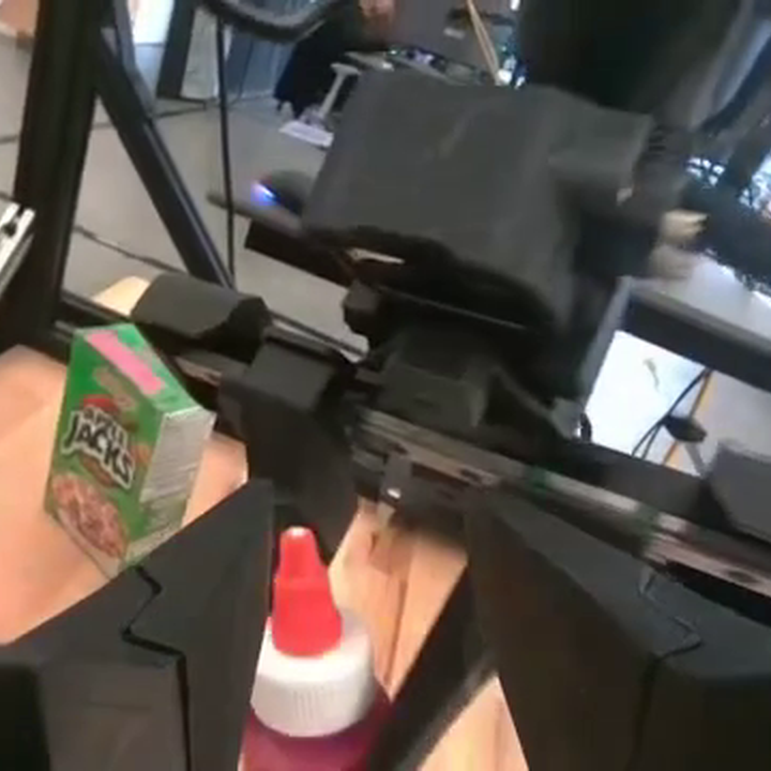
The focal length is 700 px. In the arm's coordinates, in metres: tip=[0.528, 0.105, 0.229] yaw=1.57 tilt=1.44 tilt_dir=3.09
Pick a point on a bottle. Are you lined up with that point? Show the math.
Bottle: at (296, 656)
Spot straight below the gripper: (264, 739)
Gap right in the picture ~ 0.002 m
Gap up in the picture ~ 0.012 m
Picture right, in the arm's axes = (cos(yaw), sin(yaw)) = (cos(1.57), sin(1.57)) = (0.001, 1.000)
Picture up, in the arm's axes = (-sin(yaw), cos(yaw)) = (-1.000, 0.001)
Move = gap right * picture right + gap up * picture up = 0.002 * (0.001, 1.000) + 0.012 * (-1.000, 0.001) = (-0.012, 0.002) m
New position = tip + move = (0.528, 0.105) + (-0.012, 0.002) = (0.516, 0.107) m
Length of the move = sqrt((-0.012)**2 + 0.002**2) = 0.012 m
Lined up (within 0.02 m)? 0.012 < 0.02, so yes
